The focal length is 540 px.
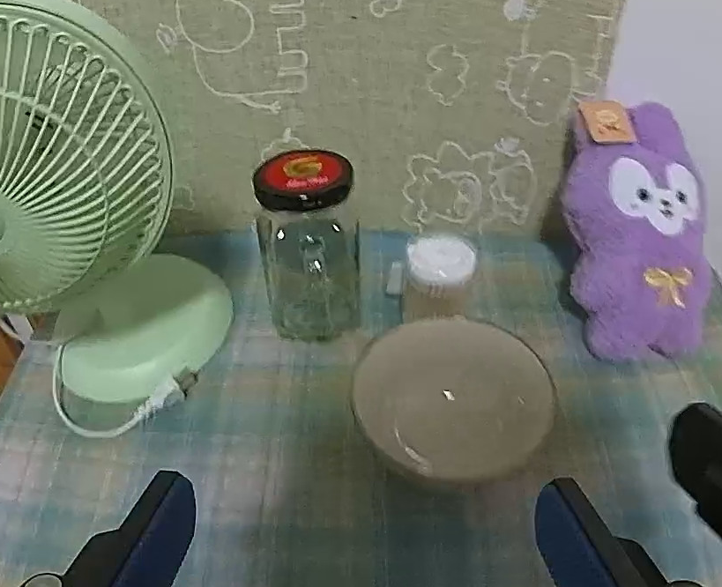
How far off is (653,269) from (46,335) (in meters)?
0.540

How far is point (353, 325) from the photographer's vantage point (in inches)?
17.77

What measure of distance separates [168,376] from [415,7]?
0.350 m

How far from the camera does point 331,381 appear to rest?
0.414 metres

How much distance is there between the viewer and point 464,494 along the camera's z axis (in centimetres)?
33.8

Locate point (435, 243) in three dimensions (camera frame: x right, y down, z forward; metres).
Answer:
(0.059, -0.039, 0.421)

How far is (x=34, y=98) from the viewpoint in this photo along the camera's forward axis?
20.6cm

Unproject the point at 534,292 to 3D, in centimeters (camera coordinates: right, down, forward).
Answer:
(16.1, -0.3, 48.6)

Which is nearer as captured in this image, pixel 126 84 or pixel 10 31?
pixel 10 31

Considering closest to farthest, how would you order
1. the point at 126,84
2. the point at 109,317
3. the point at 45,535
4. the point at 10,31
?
the point at 10,31 < the point at 126,84 < the point at 45,535 < the point at 109,317

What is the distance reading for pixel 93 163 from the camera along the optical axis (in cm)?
23.9

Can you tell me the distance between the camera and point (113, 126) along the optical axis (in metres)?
0.238

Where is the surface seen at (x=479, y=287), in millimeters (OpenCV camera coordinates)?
(109, -6, 491)

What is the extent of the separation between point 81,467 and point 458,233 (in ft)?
1.330

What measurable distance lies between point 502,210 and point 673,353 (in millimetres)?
215

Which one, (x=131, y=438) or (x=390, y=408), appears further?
(x=131, y=438)

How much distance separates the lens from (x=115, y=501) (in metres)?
0.331

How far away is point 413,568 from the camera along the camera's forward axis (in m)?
0.300

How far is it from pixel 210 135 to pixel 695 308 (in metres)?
0.456

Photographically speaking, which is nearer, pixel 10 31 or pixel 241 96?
pixel 10 31

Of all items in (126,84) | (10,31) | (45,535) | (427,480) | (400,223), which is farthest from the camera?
(400,223)

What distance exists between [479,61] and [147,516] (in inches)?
16.91

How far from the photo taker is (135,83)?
0.235m
